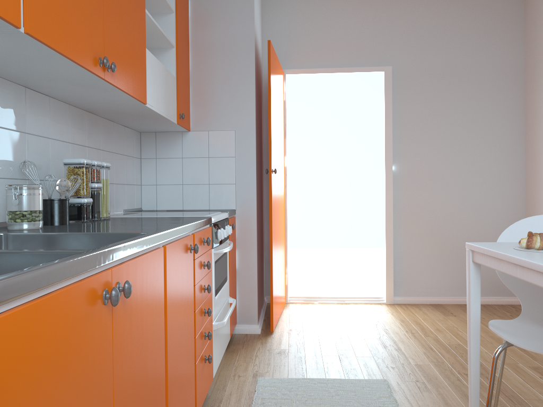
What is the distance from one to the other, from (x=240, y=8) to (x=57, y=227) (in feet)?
7.31

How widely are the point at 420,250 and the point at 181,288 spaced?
2.96 meters

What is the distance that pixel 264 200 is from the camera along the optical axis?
13.7ft

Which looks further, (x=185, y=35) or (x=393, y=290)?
(x=393, y=290)

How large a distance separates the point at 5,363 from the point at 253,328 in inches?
107

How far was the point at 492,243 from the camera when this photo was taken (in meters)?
1.82

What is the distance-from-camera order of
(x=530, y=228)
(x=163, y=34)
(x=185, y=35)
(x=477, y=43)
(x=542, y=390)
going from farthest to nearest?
(x=477, y=43) → (x=185, y=35) → (x=163, y=34) → (x=542, y=390) → (x=530, y=228)

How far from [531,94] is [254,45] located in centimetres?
239

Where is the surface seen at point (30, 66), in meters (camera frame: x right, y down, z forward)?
(-0.77, -0.45, 1.59)

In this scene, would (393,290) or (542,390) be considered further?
(393,290)

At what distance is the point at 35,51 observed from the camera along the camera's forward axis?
1425mm

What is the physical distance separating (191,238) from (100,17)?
891mm

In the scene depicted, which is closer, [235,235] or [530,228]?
[530,228]

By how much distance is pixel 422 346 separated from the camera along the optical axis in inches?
116

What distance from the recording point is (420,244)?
13.4ft

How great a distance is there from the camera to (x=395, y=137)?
13.4 feet

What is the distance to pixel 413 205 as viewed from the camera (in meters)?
4.08

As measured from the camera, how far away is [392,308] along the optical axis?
12.8ft

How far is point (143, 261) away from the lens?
4.04ft

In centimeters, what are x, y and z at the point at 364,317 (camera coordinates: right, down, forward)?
(83, 93, 366)

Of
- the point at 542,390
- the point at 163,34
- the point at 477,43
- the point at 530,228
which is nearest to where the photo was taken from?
the point at 530,228

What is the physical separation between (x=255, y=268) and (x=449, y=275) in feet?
6.12

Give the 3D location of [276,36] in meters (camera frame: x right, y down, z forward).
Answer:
(0.17, -1.43, 4.15)
